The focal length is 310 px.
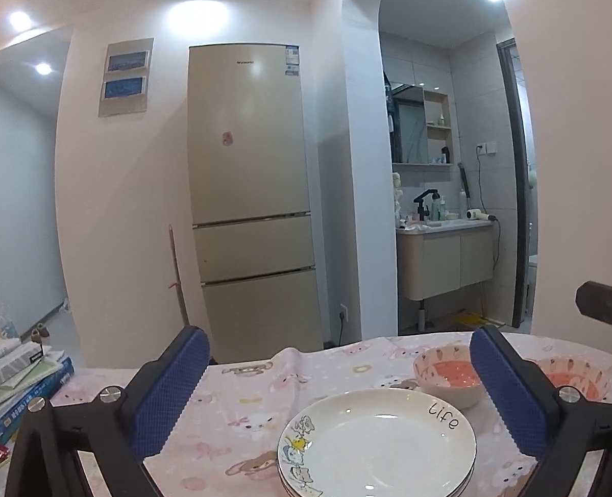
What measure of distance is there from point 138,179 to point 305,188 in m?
0.986

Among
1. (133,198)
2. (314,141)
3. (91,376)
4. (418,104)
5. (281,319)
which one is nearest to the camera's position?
(91,376)

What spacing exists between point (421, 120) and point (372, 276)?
50.44 inches

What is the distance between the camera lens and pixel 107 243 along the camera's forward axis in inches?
61.32

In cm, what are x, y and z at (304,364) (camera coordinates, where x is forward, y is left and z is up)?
(55.2, 0.6, -21.4)

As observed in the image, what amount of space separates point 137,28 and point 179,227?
134.8cm

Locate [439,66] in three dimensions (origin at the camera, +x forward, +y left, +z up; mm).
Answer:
(2107, -1075, 1518)

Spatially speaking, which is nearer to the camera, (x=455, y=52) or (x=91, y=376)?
(x=91, y=376)

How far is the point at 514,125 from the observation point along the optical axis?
5.654 ft

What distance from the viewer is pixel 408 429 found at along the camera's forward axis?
32.4cm

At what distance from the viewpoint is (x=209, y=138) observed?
1224mm

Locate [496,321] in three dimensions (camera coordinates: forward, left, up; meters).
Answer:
(2.060, -1.454, -0.584)

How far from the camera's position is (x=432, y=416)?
1.025 ft

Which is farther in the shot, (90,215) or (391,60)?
(391,60)

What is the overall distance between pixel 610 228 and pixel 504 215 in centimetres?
170.7

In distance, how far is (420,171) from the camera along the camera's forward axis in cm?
213.0

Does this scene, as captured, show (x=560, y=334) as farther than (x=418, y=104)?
No

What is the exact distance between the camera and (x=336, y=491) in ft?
0.789

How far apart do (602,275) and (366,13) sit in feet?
5.685

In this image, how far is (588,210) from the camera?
1.505 feet

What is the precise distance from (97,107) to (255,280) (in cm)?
142.8

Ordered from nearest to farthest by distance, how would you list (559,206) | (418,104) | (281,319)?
(559,206) < (281,319) < (418,104)

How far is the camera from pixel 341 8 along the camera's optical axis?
135.4 centimetres
